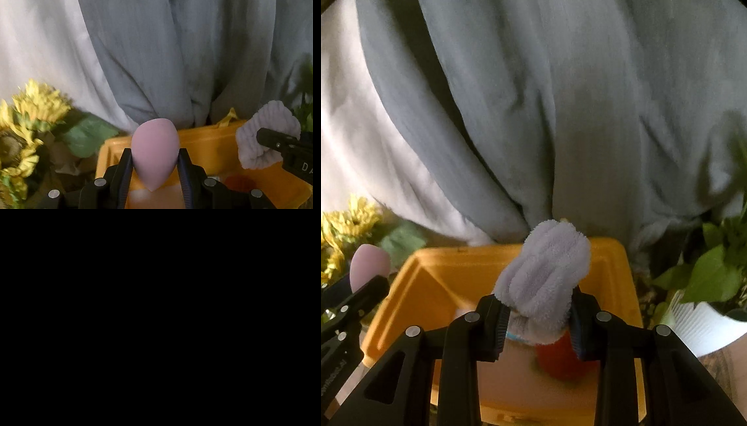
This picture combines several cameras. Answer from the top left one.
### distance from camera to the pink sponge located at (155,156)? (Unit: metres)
0.104 m

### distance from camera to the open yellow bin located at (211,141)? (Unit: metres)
0.263 m

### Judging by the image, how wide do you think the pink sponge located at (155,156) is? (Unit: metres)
0.034 m

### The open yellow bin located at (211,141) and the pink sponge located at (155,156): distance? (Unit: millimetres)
189 mm

